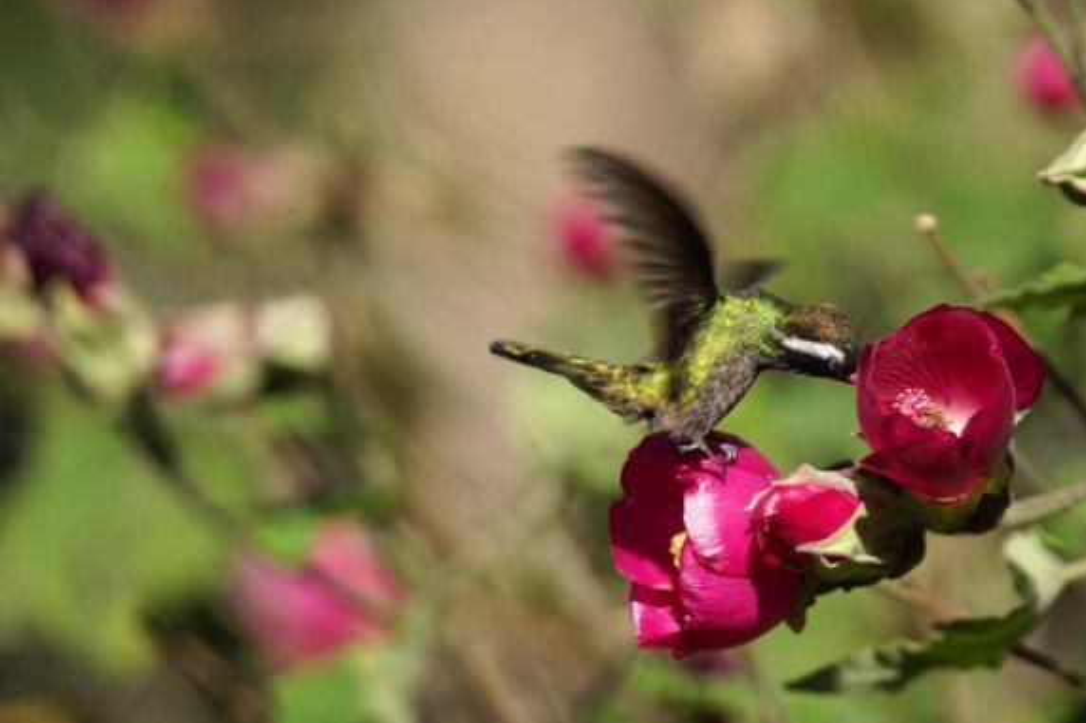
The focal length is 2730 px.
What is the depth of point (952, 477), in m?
0.467
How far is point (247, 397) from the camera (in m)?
0.723
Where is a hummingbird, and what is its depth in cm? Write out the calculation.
Location: (690, 315)
Edges: (576, 171), (849, 380)
Size in pixels = √((849 - 576)² + (380 - 171)²) = 344 px
Physical size ≈ 6.5 cm
Depth = focal length · physical size / size in pixels = 2730 · 6.5 / 344 = 51.6 cm
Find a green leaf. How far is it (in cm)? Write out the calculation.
Location: (952, 634)
Edges: (796, 689), (1060, 577)
Size in pixels = √((1060 - 796)² + (689 - 577)²) = 287 px
Physical size ≈ 5.3 cm
Depth = focal length · physical size / size in pixels = 2730 · 5.3 / 287 = 50.4 cm
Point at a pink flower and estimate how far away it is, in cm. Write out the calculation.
Location: (697, 547)
Edges: (663, 435), (724, 648)
Size in pixels = √((724 - 663)² + (648 - 435)²) = 222 px
Physical size ≈ 3.9 cm
Depth = focal length · physical size / size in pixels = 2730 · 3.9 / 222 = 48.0 cm
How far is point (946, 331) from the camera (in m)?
0.468
